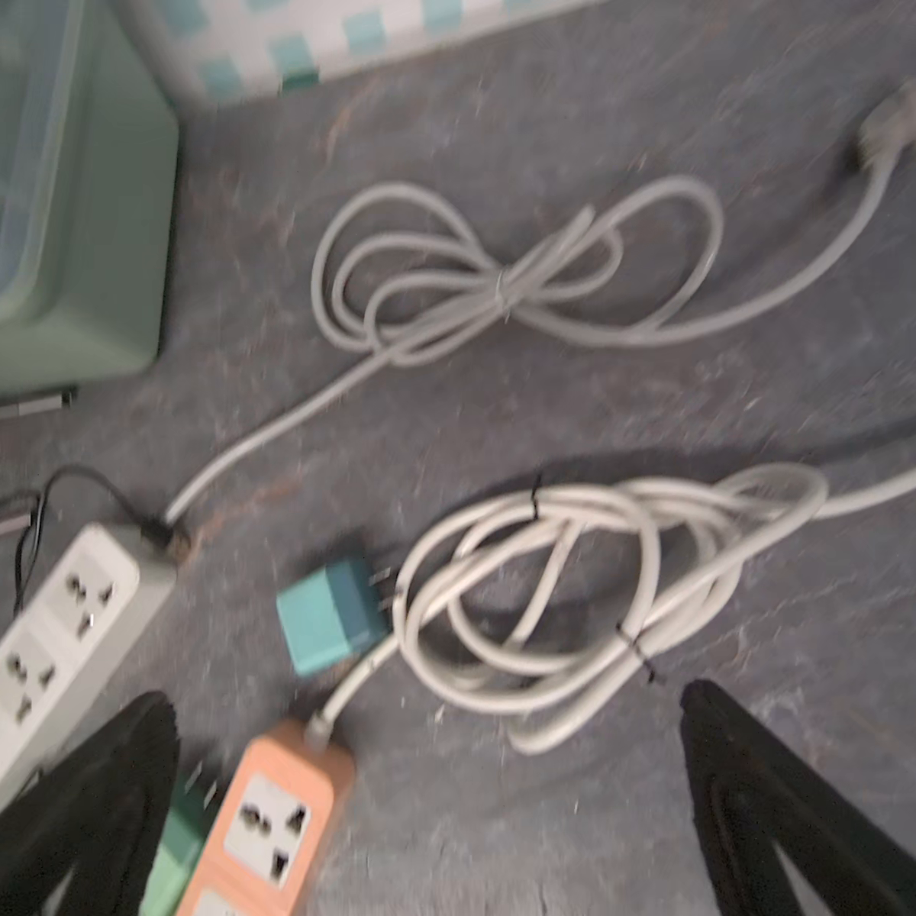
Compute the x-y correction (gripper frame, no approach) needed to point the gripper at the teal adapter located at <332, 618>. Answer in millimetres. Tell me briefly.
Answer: Shift 47 millimetres left and 99 millimetres down.
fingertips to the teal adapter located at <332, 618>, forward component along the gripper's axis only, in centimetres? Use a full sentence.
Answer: Counting only the direction the gripper points, the teal adapter located at <332, 618> is ahead of the jaw tips by 13.0 centimetres.
